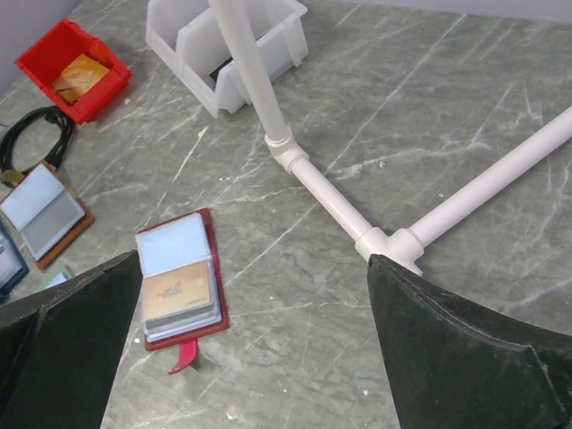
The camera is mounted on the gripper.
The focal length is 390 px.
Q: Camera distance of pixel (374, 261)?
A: approx. 14.3cm
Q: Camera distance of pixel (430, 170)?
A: approx. 45.0cm
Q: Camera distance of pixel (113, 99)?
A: approx. 65.0cm
